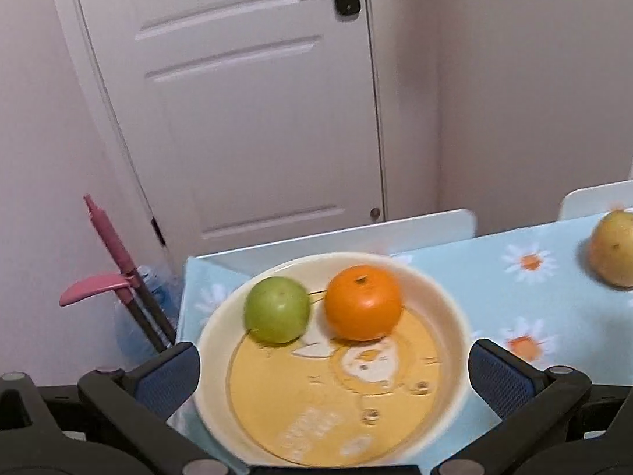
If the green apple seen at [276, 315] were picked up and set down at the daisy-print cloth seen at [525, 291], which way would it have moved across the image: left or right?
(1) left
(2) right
2
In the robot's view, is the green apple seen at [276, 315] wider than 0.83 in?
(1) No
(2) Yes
2
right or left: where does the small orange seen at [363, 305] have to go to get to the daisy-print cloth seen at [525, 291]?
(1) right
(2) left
1
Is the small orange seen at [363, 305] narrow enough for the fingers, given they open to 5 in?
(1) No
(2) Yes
2
